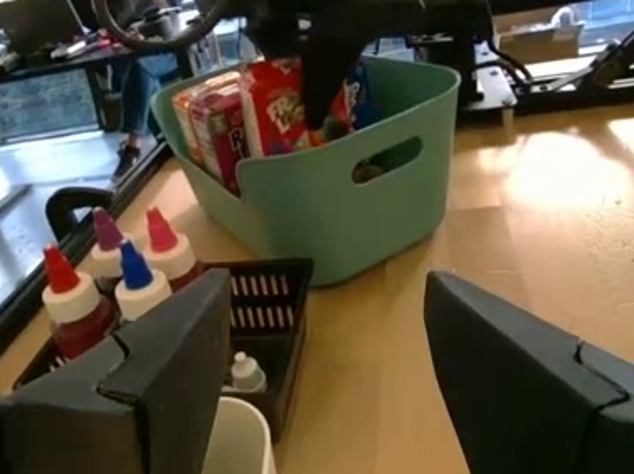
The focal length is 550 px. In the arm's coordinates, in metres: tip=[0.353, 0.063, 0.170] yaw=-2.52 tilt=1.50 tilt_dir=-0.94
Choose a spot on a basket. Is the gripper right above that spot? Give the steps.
Basket: pixel (387, 179)
Going straight down, the gripper lands: below the picture
Gap right in the picture ≈ 0.049 m
Gap up in the picture ≈ 0.253 m
Picture right, in the arm's axes = (cos(yaw), sin(yaw)) = (cos(-2.52), sin(-2.52)) = (-0.813, -0.582)
Picture up, in the arm's axes = (-sin(yaw), cos(yaw)) = (0.582, -0.813)
Move = gap right × picture right + gap up × picture up = 0.049 × (-0.813, -0.582) + 0.253 × (0.582, -0.813) = (0.107, -0.234) m
Target = tip + move = (0.353, 0.063) + (0.107, -0.234) = (0.460, -0.171) m
Distance to move = √(0.107² + (-0.234)²) = 0.257 m
Lined up (within 0.02 m)? 0.257 ≥ 0.02, so no
